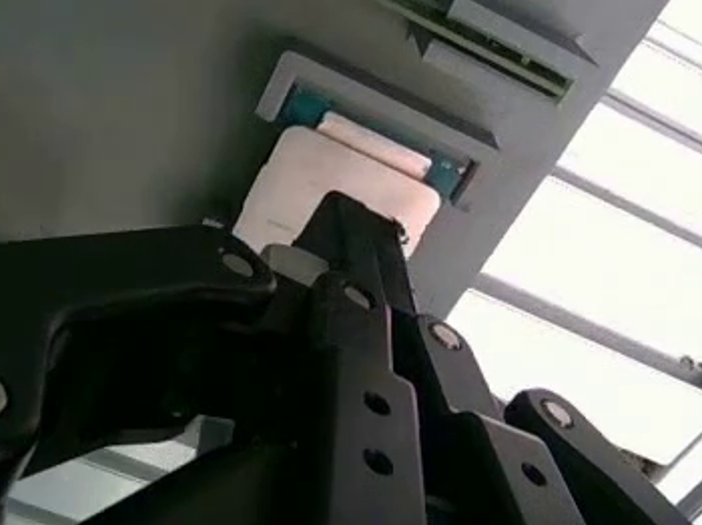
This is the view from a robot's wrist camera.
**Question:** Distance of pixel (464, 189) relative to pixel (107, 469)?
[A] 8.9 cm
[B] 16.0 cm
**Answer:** B

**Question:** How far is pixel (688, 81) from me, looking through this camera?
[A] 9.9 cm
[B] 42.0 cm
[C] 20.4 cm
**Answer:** C

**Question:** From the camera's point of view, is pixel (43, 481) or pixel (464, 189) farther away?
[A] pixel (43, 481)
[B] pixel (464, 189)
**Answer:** A

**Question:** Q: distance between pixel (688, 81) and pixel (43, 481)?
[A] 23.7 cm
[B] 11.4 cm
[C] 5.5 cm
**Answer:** A

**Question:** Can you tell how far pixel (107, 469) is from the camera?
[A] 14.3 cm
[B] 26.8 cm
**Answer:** B

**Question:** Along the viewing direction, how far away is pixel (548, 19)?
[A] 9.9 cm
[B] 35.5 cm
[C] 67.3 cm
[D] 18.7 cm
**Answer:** D

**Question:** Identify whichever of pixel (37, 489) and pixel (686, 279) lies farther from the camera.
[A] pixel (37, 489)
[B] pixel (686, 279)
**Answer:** A

